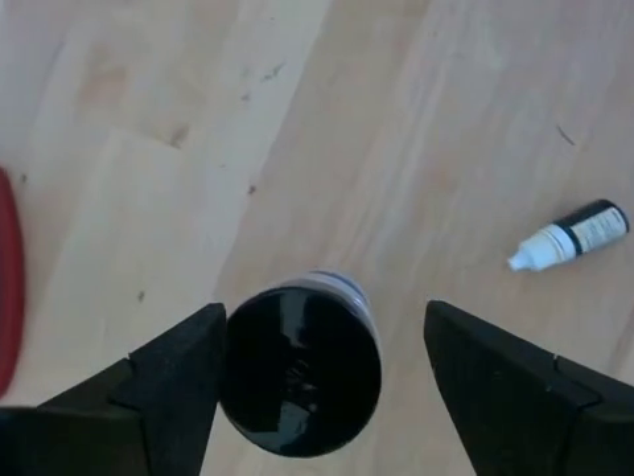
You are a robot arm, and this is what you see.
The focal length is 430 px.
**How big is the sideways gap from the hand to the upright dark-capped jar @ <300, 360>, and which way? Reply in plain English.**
Compared with the fingertips, the upright dark-capped jar @ <300, 360> sits off to the side by 0.6 cm to the left.

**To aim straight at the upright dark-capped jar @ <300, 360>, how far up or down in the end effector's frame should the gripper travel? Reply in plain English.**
In the end effector frame, the vertical misalignment between the approach axis and the upright dark-capped jar @ <300, 360> is 1.4 cm down.

